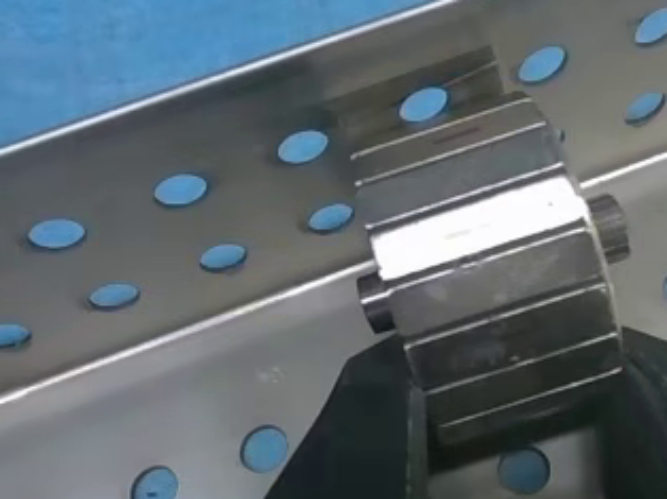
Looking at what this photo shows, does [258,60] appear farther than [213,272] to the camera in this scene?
No

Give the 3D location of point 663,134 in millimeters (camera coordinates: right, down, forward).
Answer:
(46, -16, 113)

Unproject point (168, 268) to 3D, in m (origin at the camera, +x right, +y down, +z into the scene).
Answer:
(-0.020, 0.002, 0.106)

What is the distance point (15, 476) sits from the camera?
11.0cm

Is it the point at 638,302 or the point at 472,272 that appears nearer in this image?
the point at 472,272

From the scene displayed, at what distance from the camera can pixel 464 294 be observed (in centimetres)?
8.5

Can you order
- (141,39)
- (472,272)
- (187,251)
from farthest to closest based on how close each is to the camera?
(141,39) → (187,251) → (472,272)

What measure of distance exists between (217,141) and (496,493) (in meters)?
0.052

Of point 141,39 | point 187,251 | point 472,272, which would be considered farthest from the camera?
point 141,39

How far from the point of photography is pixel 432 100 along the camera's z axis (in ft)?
0.311

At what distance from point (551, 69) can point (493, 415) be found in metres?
0.041

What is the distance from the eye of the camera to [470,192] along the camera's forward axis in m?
0.088

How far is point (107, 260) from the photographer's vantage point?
0.332 feet

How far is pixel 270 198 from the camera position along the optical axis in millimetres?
101

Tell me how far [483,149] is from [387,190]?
0.037 feet

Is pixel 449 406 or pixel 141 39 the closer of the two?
pixel 449 406

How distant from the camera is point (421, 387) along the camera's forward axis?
0.089 meters

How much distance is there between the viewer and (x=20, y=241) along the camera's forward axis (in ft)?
0.309

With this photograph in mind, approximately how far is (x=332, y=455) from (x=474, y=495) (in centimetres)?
3.1

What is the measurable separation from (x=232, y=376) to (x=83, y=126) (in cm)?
4.1

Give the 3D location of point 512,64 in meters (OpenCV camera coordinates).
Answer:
(0.021, -0.021, 0.094)

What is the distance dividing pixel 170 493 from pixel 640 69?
79 millimetres

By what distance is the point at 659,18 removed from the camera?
9.5 cm
